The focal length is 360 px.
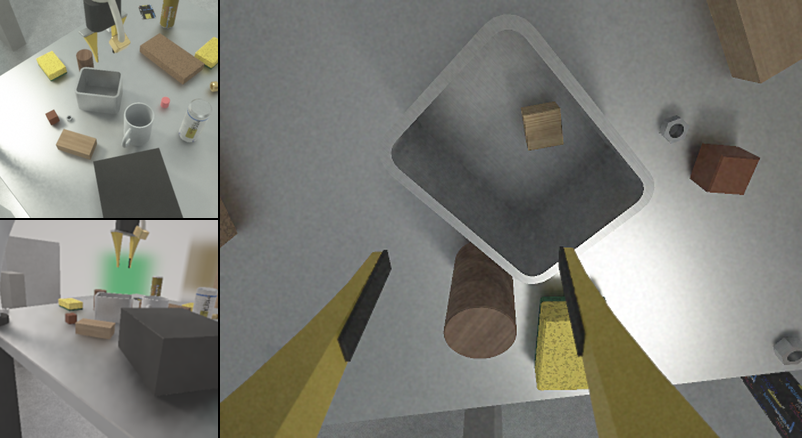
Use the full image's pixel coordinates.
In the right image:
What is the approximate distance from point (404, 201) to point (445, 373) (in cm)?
20.2

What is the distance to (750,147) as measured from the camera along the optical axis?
0.890ft

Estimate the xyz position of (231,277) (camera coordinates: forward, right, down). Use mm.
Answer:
(307, -241, 50)

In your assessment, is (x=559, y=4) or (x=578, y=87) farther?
(x=559, y=4)

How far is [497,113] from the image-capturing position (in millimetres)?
248

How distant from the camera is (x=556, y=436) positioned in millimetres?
2039

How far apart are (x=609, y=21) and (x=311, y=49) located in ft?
0.624

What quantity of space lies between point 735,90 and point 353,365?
1.363ft

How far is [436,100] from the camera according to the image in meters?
0.242

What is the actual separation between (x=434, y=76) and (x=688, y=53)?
0.170 meters

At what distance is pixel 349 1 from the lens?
0.215 metres

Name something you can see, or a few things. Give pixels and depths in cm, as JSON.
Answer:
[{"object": "bin", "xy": [495, 164], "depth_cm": 26.6}, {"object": "cube", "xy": [724, 169], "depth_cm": 24.8}, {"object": "sponge", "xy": [557, 349], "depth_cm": 32.3}, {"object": "cylinder", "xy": [479, 306], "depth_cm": 22.9}, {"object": "block", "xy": [542, 125], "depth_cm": 22.9}, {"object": "nut", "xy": [678, 134], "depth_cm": 25.9}]

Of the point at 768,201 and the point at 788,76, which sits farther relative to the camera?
the point at 768,201

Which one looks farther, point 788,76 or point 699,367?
point 699,367

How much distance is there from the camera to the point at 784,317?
1.180 ft

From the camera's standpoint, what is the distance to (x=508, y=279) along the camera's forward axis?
0.269 meters

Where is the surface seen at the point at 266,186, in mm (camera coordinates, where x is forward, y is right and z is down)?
(269, -185, -24)

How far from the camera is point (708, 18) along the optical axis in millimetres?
228
